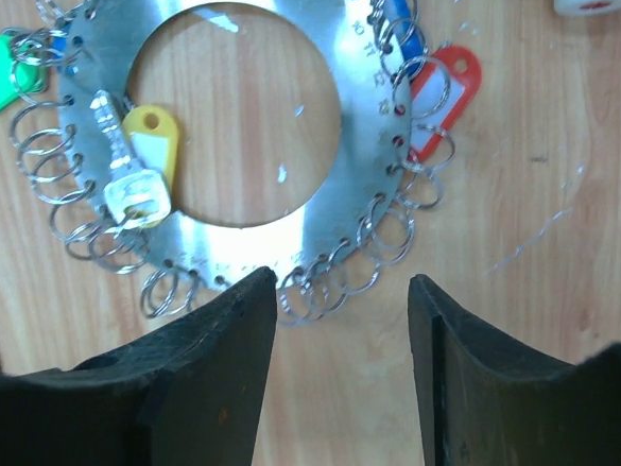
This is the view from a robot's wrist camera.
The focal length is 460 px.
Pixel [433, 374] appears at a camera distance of 0.090 m.
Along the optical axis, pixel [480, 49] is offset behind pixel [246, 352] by 0.056 m.
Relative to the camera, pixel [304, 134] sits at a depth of 0.184 m.
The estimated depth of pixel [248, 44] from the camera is 0.180 m.
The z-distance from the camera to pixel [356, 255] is 0.190 m.
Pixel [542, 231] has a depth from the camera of 0.177 m.
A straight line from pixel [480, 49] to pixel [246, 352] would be 0.139 m long.
